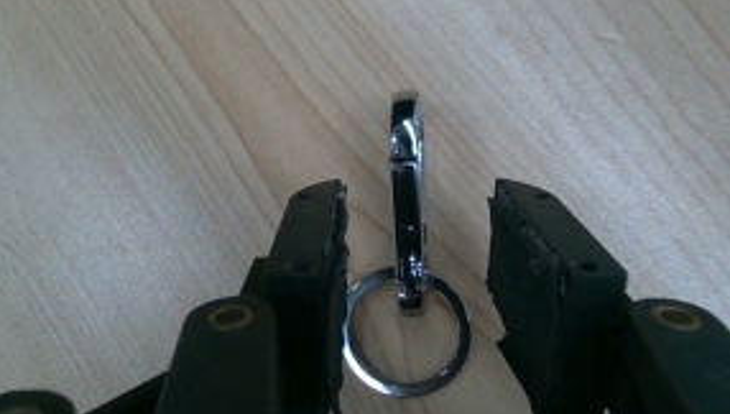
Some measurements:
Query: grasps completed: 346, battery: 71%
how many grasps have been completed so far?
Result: 346 grasps have been completed.
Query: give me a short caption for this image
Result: metal key clip between gripper jaws
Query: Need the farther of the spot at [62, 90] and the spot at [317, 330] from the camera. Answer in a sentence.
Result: Between the spot at [62, 90] and the spot at [317, 330], the one lying at greater depth is the spot at [62, 90].
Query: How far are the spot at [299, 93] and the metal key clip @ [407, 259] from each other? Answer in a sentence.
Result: A straight line from the spot at [299, 93] to the metal key clip @ [407, 259] would be 0.049 m long.
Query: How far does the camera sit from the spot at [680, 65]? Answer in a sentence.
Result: The camera sees the spot at [680, 65] at a depth of 0.126 m.
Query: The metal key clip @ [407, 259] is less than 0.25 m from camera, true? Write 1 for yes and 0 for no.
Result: 1
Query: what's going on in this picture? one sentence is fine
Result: a shiny metal clip with a ring on it sits on a light wood-grain surface between two black gripper jaws.
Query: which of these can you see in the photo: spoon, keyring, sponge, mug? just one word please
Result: keyring
